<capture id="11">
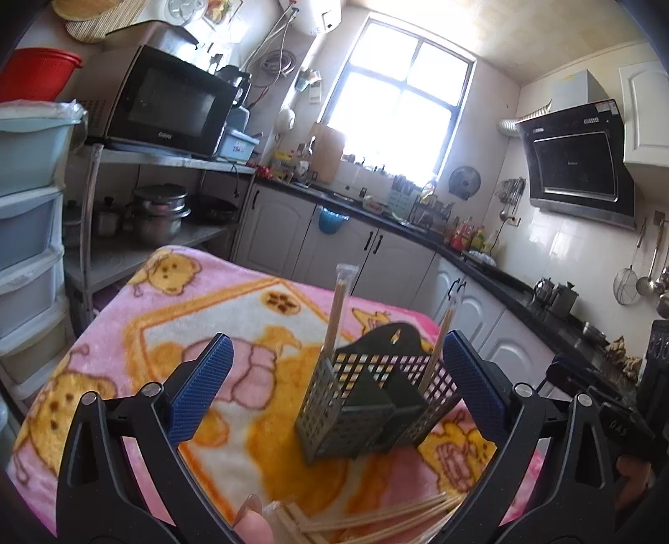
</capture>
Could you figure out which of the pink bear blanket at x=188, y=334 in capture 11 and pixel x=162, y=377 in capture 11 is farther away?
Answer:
When the pink bear blanket at x=188, y=334 in capture 11 and pixel x=162, y=377 in capture 11 are compared by camera distance, the farther is the pink bear blanket at x=188, y=334 in capture 11.
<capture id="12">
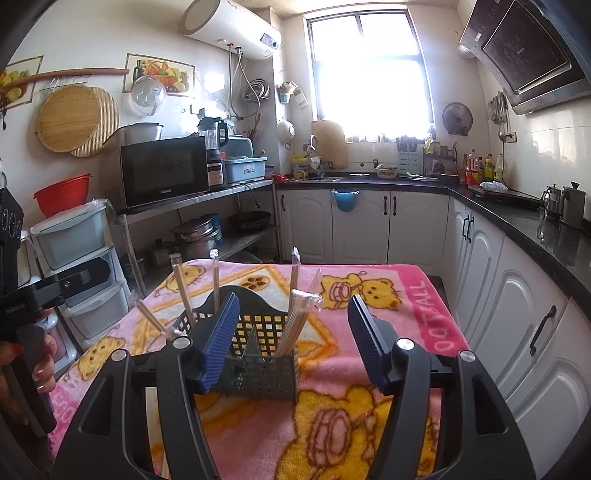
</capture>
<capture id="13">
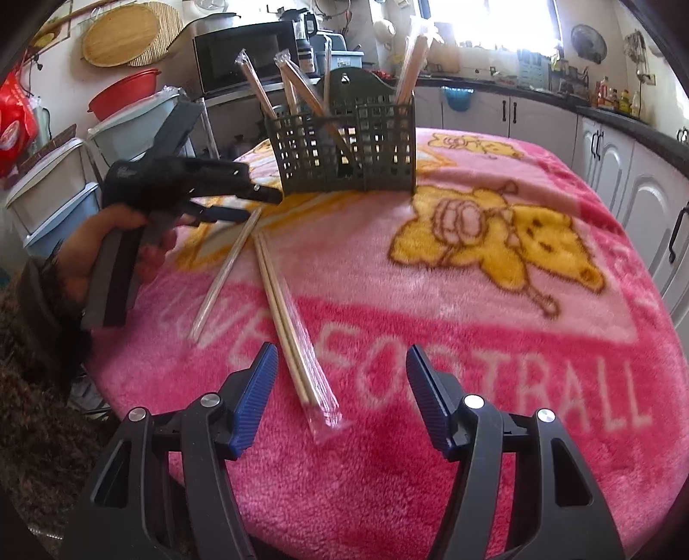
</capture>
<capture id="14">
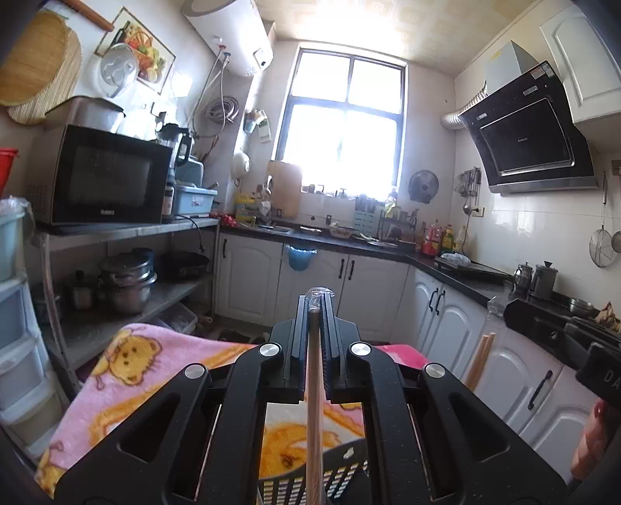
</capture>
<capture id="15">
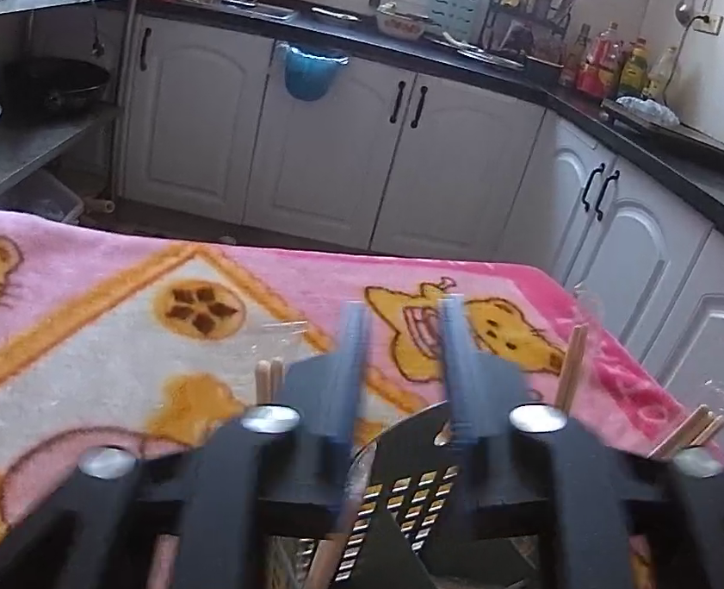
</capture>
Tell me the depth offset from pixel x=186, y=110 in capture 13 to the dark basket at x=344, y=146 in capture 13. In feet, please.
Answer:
Taking pixel x=186, y=110 in capture 13 as the reference, the dark basket at x=344, y=146 in capture 13 is farther away by 0.3 feet.
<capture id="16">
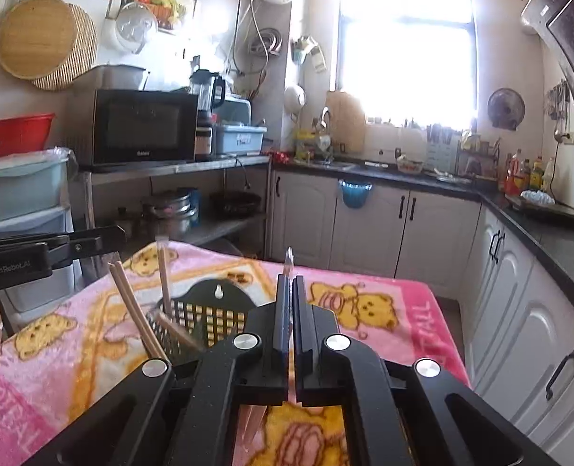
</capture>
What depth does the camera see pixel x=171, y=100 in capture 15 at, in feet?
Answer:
The z-distance from the camera to pixel x=171, y=100 in capture 15 is 4.6 feet.
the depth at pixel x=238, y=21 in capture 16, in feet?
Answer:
As far as I can tell, pixel x=238, y=21 in capture 16 is 4.9 feet from the camera.
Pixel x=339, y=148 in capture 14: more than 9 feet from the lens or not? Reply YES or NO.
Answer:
NO
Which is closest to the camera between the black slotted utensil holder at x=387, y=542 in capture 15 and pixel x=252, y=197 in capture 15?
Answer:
Of the black slotted utensil holder at x=387, y=542 in capture 15 and pixel x=252, y=197 in capture 15, the lower depth value goes to the black slotted utensil holder at x=387, y=542 in capture 15.
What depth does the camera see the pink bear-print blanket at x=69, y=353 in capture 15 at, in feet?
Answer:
Relative to the camera, the pink bear-print blanket at x=69, y=353 in capture 15 sits at a depth of 1.3 feet.
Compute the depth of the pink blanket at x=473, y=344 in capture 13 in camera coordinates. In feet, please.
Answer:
Measured from the camera, the pink blanket at x=473, y=344 in capture 13 is 0.4 feet away.
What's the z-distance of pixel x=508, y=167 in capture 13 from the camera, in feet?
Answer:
The distance from the camera to pixel x=508, y=167 in capture 13 comes out to 1.1 feet.
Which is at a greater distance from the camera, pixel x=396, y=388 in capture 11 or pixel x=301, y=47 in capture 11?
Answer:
Between pixel x=396, y=388 in capture 11 and pixel x=301, y=47 in capture 11, the more distant from the lens is pixel x=301, y=47 in capture 11.
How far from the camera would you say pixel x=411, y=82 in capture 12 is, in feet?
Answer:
Measured from the camera, pixel x=411, y=82 in capture 12 is 4.9 feet away.
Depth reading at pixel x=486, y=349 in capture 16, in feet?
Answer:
The camera is separated from pixel x=486, y=349 in capture 16 by 2.5 feet.
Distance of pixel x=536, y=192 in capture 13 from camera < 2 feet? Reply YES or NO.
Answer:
YES
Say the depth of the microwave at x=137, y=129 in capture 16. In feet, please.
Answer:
The microwave at x=137, y=129 in capture 16 has a depth from the camera of 2.8 feet.
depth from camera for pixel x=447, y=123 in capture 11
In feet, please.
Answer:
In camera coordinates, pixel x=447, y=123 in capture 11 has a depth of 6.3 feet.
